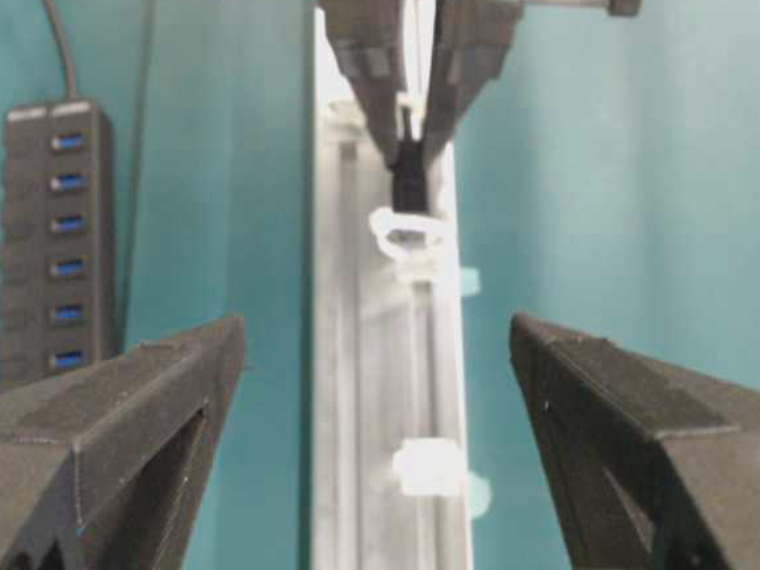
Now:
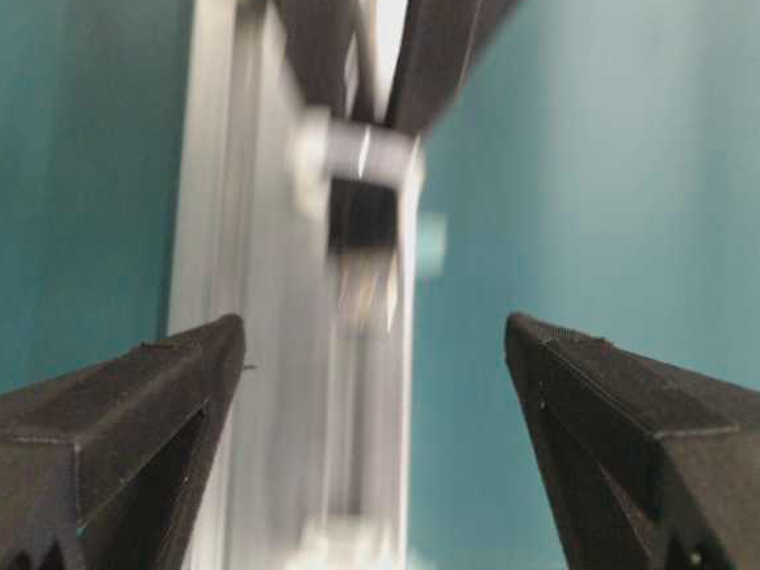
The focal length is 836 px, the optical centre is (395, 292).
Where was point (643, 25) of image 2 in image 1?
[600, 127]
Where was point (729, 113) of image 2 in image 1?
[661, 179]
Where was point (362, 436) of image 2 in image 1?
[435, 392]
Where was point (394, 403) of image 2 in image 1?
[453, 372]
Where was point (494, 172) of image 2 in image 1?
[508, 229]
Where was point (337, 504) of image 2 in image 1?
[423, 433]
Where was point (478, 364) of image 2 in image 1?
[506, 350]
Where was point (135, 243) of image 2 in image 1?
[284, 289]
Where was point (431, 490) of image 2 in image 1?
[481, 430]
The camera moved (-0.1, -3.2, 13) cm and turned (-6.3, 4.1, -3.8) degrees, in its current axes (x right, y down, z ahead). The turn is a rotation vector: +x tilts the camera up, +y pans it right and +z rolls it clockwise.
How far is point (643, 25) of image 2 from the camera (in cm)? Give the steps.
In image 1: (600, 127)
Lens distortion: small
Corrected for the turn = (600, 127) rotated by (6.3, -4.1, 3.8) degrees = (556, 45)
Parallax in x = 556 − 643 = -87 px
Pixels from centre = 556 − 395 = 161 px
Depth = (focal length × move right − pixels from centre × move ahead) / parallax = (836 × (-0.1) − 161 × 13) / (-87) = (-83.6 − 2093) / (-87) = -2176.6 / (-87) = 25.0 cm
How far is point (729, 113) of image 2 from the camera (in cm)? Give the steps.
In image 1: (661, 179)
Lens distortion: small
Corrected for the turn = (661, 179) rotated by (6.3, -4.1, 3.8) degrees = (611, 103)
Parallax in x = 611 − 729 = -118 px
Pixels from centre = 611 − 395 = 216 px
Depth = (focal length × move right − pixels from centre × move ahead) / parallax = (836 × (-0.1) − 216 × 13) / (-118) = (-83.6 − 2808) / (-118) = -2891.6 / (-118) = 24.5 cm
